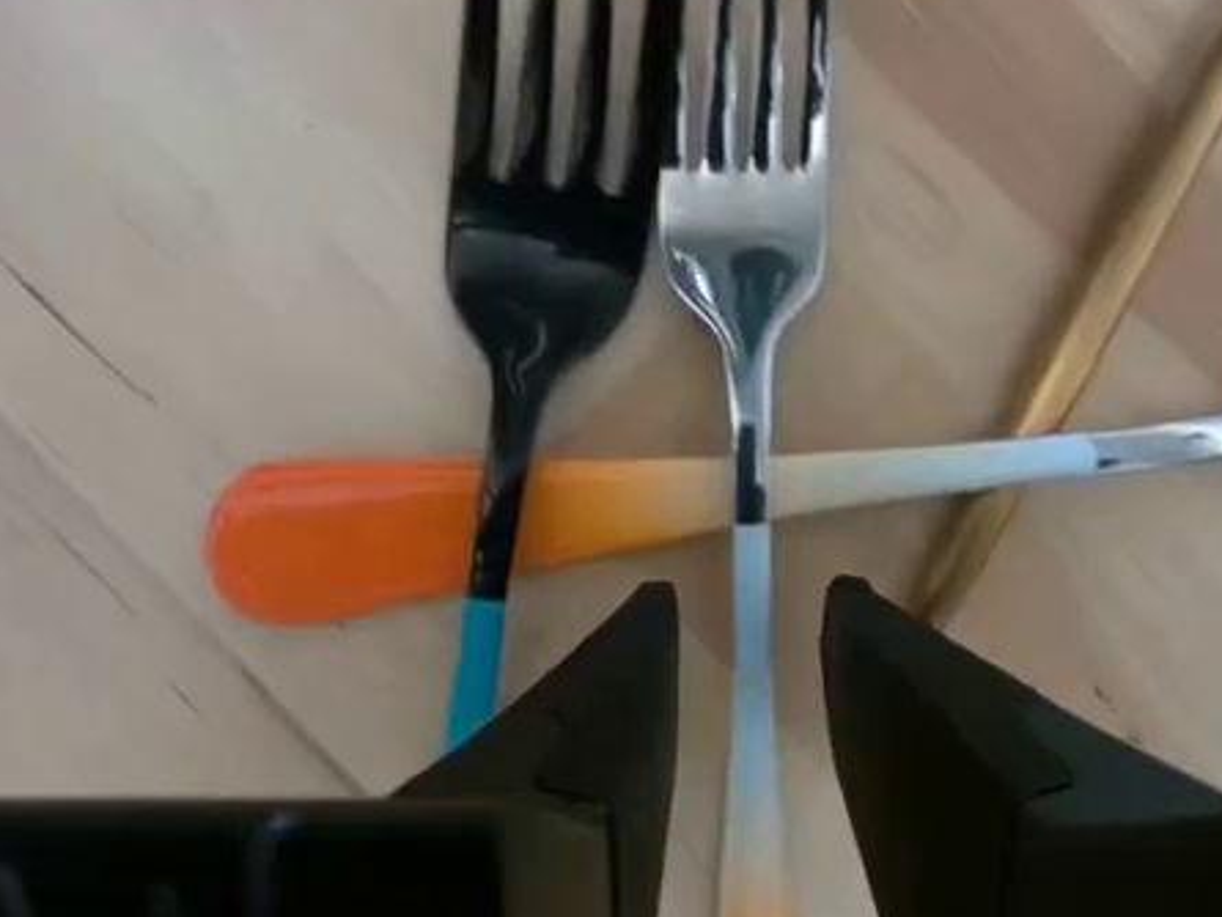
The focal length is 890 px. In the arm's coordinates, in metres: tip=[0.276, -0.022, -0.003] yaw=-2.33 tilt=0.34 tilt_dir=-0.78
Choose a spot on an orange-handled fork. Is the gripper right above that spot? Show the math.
Orange-handled fork: pixel (904, 484)
Where the gripper would land: (754, 601)
Gap right in the image ≈ 0.019 m
Gap up in the image ≈ 0.015 m
Image right, in the arm's axes = (cos(yaw), sin(yaw)) = (cos(-2.33), sin(-2.33)) = (-0.688, -0.725)
Image up, in the arm's axes = (-sin(yaw), cos(yaw)) = (0.725, -0.688)
Move = gap right · image right + gap up · image up = 0.019 · (-0.688, -0.725) + 0.015 · (0.725, -0.688) = (-0.002, -0.024) m
Goal = tip + move = (0.276, -0.022) + (-0.002, -0.024) = (0.274, -0.046) m
Length of the move = √((-0.002)² + (-0.024)²) = 0.024 m
Lined up (within 0.02 m)? 0.024 ≥ 0.02, so no
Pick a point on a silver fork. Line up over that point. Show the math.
Silver fork: pixel (745, 264)
Where the gripper would land: (754, 601)
Gap right in the image ≈ -0.002 m
Gap up in the image ≈ 0.043 m
Image right, in the arm's axes = (cos(yaw), sin(yaw)) = (cos(-2.33), sin(-2.33)) = (-0.688, -0.725)
Image up, in the arm's axes = (-sin(yaw), cos(yaw)) = (0.725, -0.688)
Move = gap right · image right + gap up · image up = -0.002 · (-0.688, -0.725) + 0.043 · (0.725, -0.688) = (0.033, -0.028) m
Goal = tip + move = (0.276, -0.022) + (0.033, -0.028) = (0.309, -0.050) m
Length of the move = √(0.033² + (-0.028)²) = 0.043 m
Lined up to begin with (within 0.02 m)? 0.043 ≥ 0.02, so no
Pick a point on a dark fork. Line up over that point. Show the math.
Dark fork: pixel (536, 237)
Where the gripper would land: (754, 601)
Gap right in the image ≈ -0.029 m
Gap up in the image ≈ 0.046 m
Image right, in the arm's axes = (cos(yaw), sin(yaw)) = (cos(-2.33), sin(-2.33)) = (-0.688, -0.725)
Image up, in the arm's axes = (-sin(yaw), cos(yaw)) = (0.725, -0.688)
Move = gap right · image right + gap up · image up = -0.029 · (-0.688, -0.725) + 0.046 · (0.725, -0.688) = (0.053, -0.011) m
Goal = tip + move = (0.276, -0.022) + (0.053, -0.011) = (0.329, -0.033) m
Length of the move = √(0.053² + (-0.011)²) = 0.054 m
Lined up to begin with (within 0.02 m)? 0.054 ≥ 0.02, so no
